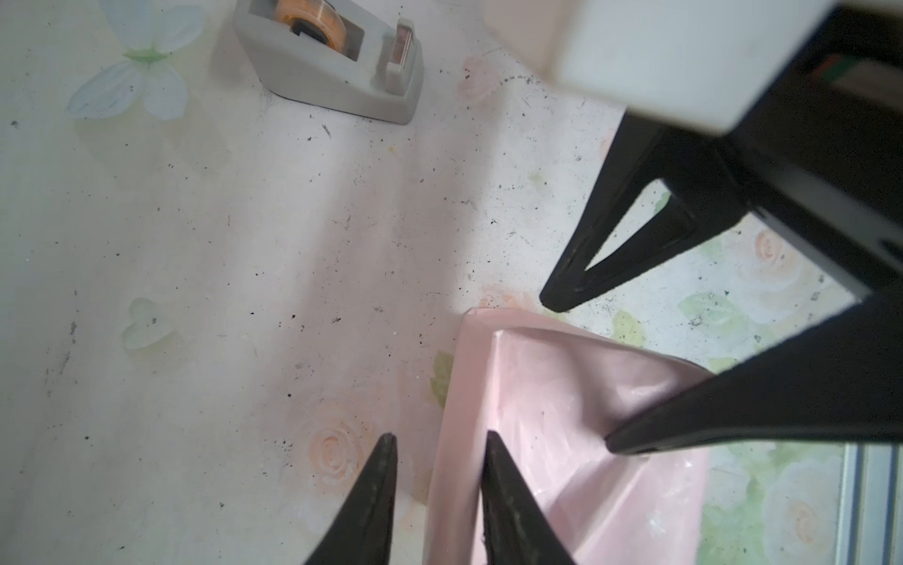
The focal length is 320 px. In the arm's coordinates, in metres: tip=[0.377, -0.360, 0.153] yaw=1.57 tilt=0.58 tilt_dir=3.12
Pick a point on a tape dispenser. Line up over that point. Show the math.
Tape dispenser: at (332, 73)
Going straight down, the gripper lands at: (437, 449)
Gap right in the picture ~ -0.067 m
Gap up in the picture ~ 0.185 m
Picture right, in the arm's axes = (cos(yaw), sin(yaw)) = (cos(1.57), sin(1.57)) = (0.001, 1.000)
Picture up, in the arm's axes = (-sin(yaw), cos(yaw)) = (-1.000, 0.001)
Move = gap right * picture right + gap up * picture up = -0.067 * (0.001, 1.000) + 0.185 * (-1.000, 0.001) = (-0.185, -0.067) m
Target = tip + move = (0.377, -0.360) + (-0.185, -0.067) = (0.192, -0.427) m
Distance to move = sqrt((-0.185)**2 + (-0.067)**2) = 0.197 m
Lined up before moving (within 0.02 m)? 0.197 >= 0.02, so no
